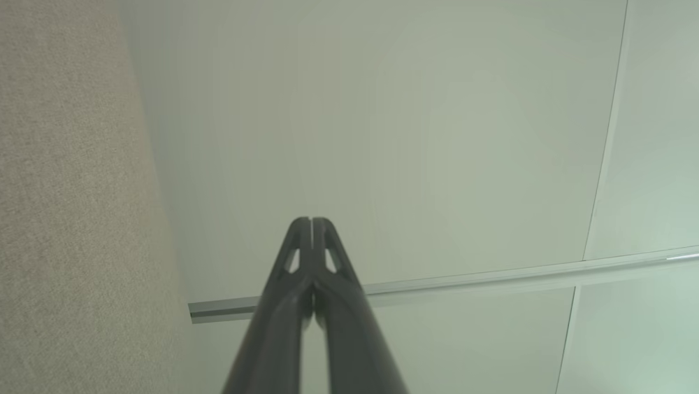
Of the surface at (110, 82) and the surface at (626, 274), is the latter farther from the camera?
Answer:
Yes.
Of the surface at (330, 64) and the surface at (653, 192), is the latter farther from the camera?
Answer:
Yes.
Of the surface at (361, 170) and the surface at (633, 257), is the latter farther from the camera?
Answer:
Yes.
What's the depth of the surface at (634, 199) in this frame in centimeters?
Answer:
83.3
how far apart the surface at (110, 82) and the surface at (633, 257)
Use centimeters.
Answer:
113.2
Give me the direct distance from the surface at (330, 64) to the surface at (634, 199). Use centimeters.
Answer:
76.4
